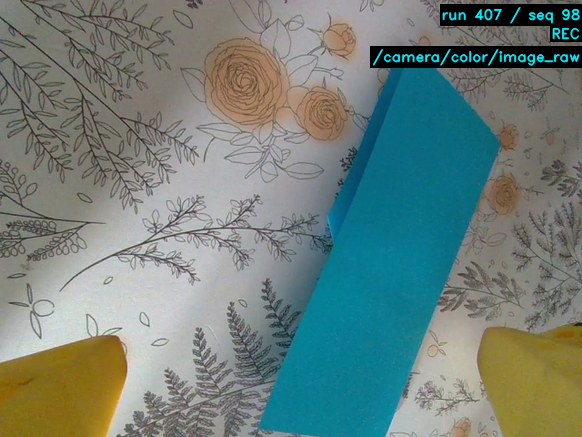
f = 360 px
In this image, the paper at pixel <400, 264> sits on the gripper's right.
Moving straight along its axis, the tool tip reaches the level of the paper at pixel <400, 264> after 9.0 centimetres.
